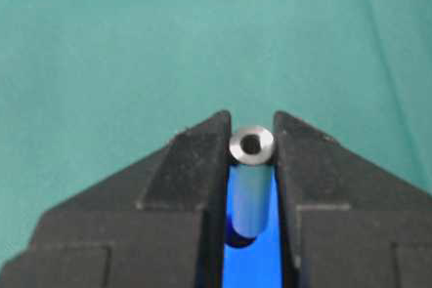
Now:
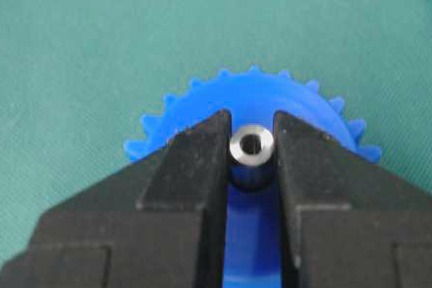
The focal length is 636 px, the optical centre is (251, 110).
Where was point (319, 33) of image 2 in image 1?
[298, 109]
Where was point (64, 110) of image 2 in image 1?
[88, 174]
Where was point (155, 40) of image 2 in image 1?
[164, 115]
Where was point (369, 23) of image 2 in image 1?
[339, 100]
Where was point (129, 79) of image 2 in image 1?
[142, 148]
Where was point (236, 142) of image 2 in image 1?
moved
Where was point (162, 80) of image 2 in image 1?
hidden
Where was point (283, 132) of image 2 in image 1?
on the gripper
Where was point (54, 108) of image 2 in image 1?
[80, 172]
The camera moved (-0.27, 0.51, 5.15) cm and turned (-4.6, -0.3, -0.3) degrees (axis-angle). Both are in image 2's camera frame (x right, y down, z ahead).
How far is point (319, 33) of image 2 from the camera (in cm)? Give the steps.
In image 1: (298, 109)
Lens distortion: small
With the camera's turn undone = (298, 109) rotated by (4.6, 0.3, 0.3) degrees = (302, 58)
Disparity in y = 58 − 33 = 25 px
Pixels from centre = 58 − 110 = -52 px
Depth = (focal length × move down − pixels from centre × move ahead) / disparity = (636 × 0.51 − (-52) × 5.15) / 25 = (324.36 − (-267.8)) / 25 = 592.16 / 25 = 23.7 cm
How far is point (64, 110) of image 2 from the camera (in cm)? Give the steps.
In image 1: (88, 174)
Lens distortion: small
With the camera's turn undone = (88, 174) rotated by (4.6, 0.3, 0.3) degrees = (92, 122)
Disparity in x = 92 − 64 = 28 px
Pixels from centre = 92 − 251 = -159 px
Depth = (focal length × move right − pixels from centre × move ahead) / disparity = (636 × (-0.27) − (-159) × 5.15) / 28 = (-171.72 − (-818.85)) / 28 = 647.13 / 28 = 23.1 cm
